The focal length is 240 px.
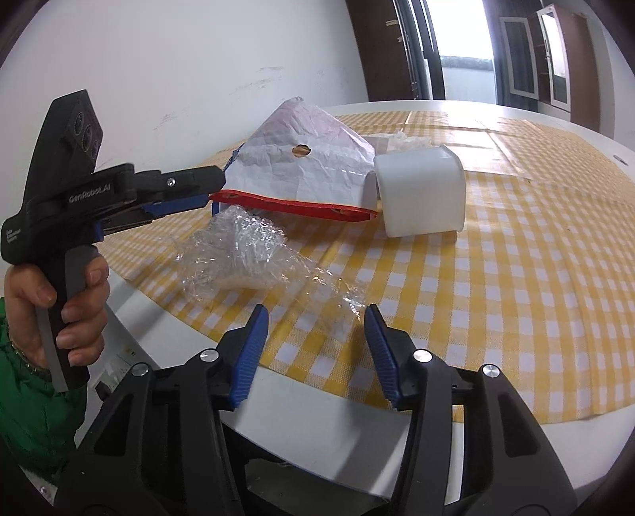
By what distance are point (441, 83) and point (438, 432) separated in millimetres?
3489

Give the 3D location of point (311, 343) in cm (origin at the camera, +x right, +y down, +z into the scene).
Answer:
(-0.2, 5.0, 12.6)

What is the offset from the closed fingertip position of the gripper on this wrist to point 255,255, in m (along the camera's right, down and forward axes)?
(-0.036, -0.034, 0.012)

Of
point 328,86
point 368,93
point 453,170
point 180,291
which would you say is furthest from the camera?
point 368,93

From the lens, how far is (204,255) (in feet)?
0.520

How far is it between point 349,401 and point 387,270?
87 millimetres

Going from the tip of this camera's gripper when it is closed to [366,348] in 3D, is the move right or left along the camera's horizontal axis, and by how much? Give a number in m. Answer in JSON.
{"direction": "right", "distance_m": 0.025}

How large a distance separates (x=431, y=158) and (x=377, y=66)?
234.3 centimetres

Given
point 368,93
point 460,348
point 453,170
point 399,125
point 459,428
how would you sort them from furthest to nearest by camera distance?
point 368,93 → point 399,125 → point 453,170 → point 460,348 → point 459,428

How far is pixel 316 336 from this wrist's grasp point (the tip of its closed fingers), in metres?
0.010

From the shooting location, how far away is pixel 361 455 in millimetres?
74

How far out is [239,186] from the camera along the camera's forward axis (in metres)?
0.185

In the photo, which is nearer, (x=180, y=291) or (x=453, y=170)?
(x=453, y=170)

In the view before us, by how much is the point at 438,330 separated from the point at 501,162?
285 mm

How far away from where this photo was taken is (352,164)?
0.624ft

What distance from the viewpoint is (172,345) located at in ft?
0.466

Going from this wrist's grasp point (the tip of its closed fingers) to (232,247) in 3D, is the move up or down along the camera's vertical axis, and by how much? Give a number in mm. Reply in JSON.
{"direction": "up", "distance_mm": 39}

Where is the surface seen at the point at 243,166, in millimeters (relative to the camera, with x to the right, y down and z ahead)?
(-62, -75, 198)

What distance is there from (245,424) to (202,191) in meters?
0.138

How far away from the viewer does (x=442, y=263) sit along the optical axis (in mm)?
147

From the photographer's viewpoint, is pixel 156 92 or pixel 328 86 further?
pixel 328 86

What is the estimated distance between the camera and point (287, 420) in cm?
9.4

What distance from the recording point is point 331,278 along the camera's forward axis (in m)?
0.161

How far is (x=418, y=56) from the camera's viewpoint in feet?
6.680

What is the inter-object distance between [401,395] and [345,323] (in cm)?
6.9

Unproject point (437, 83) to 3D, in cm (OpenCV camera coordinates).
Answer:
(155.8, -215.8, 227.6)

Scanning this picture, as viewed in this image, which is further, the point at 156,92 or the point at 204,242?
the point at 156,92
